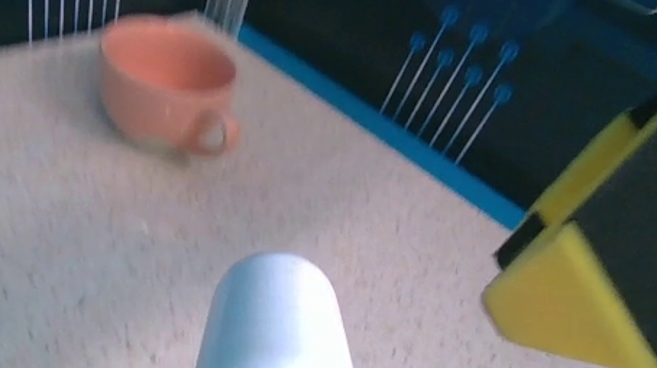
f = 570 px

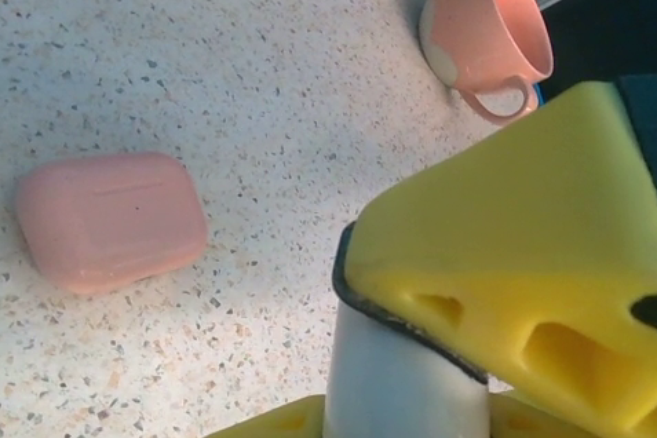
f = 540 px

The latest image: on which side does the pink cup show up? right
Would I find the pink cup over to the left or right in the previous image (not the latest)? left
